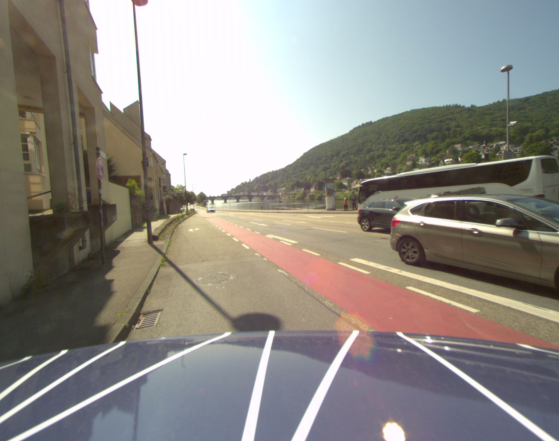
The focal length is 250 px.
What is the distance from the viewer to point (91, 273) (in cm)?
610

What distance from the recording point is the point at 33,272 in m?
4.45

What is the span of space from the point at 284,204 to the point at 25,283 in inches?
1716

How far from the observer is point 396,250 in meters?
5.95

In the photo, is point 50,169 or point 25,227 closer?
point 25,227

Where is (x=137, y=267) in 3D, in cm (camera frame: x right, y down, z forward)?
(-389, 128, 679)

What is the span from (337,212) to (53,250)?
28480 millimetres

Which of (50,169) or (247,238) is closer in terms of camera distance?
(50,169)

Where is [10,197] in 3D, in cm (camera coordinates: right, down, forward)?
(-444, -38, 396)

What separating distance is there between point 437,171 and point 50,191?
67.2ft

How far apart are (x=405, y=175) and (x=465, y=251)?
55.7 feet

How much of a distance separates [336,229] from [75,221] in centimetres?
1161

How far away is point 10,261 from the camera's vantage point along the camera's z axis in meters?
3.90

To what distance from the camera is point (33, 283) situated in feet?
13.3

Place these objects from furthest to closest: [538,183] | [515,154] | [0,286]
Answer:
1. [515,154]
2. [538,183]
3. [0,286]

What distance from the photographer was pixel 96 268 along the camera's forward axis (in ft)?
22.1

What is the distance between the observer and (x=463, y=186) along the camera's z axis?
1612cm

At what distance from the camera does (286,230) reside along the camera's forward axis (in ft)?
46.9

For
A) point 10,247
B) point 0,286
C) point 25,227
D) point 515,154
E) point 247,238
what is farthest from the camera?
point 515,154

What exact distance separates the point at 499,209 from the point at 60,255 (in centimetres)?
856

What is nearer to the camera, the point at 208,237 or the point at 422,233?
the point at 422,233

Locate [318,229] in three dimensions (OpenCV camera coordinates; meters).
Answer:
(2.31, 0.49, 14.74)

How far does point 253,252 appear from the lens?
28.0ft
